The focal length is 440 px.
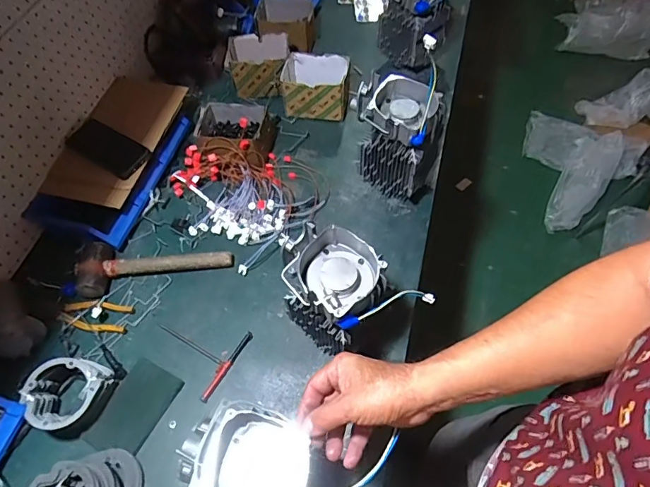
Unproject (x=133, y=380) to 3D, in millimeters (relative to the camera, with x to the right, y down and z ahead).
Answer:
(-316, 226, 732)

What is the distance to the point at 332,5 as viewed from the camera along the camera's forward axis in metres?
1.217

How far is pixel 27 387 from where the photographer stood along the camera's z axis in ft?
2.146

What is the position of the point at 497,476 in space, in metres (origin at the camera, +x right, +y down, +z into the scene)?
(0.151, 0.205, 0.389)

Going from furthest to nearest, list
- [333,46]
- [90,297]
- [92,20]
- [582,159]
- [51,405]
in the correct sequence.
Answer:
[582,159]
[333,46]
[92,20]
[90,297]
[51,405]

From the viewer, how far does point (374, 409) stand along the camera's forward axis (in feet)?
1.396

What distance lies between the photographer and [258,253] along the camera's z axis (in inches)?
32.86

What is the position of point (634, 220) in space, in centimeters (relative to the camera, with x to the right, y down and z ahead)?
(113.4, -8.4, 162.6)

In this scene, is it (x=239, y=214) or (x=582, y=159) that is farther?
(x=582, y=159)

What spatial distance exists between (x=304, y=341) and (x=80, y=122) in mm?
640

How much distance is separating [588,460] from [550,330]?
0.383 ft

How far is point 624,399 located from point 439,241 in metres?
1.461

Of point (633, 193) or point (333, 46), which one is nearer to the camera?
point (333, 46)

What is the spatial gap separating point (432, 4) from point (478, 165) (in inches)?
40.36

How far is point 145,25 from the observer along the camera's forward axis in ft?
3.384

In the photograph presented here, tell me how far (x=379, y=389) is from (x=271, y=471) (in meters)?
0.183

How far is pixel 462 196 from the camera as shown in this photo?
180.0 centimetres

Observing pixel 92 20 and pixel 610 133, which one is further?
pixel 610 133

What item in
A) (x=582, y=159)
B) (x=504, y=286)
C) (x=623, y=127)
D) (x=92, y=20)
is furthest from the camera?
(x=623, y=127)

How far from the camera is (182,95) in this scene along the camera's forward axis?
961mm

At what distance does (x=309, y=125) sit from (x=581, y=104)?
159.2 centimetres

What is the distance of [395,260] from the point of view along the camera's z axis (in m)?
0.834

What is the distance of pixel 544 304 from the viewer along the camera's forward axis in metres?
0.395
